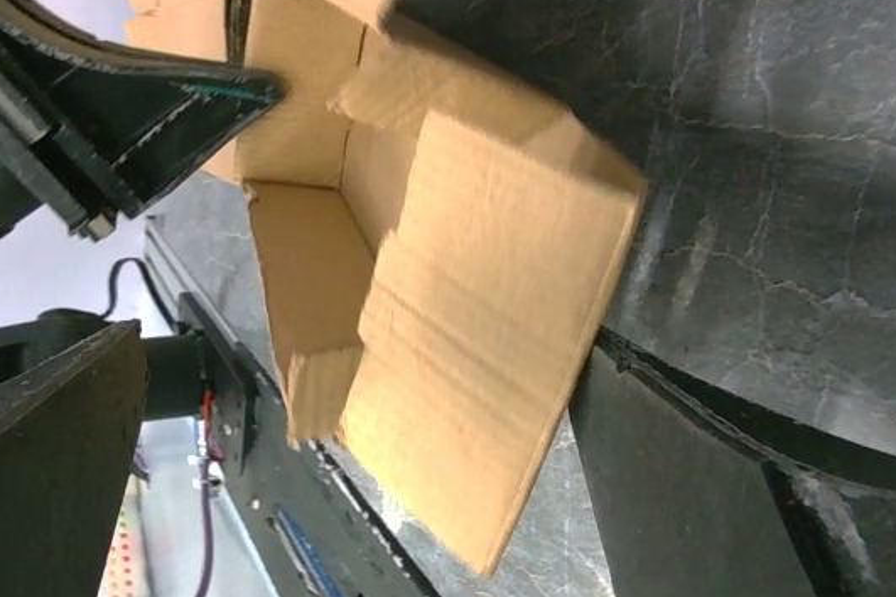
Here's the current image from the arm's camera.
aim check on the box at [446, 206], tolerance 5 centimetres
Reply YES or NO. YES
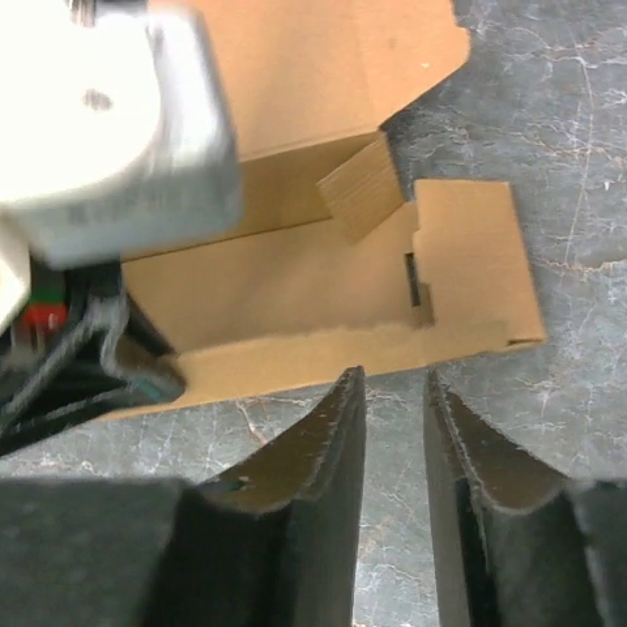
aim check on the box at [366, 277], tolerance 5 centimetres
Reply YES or NO. NO
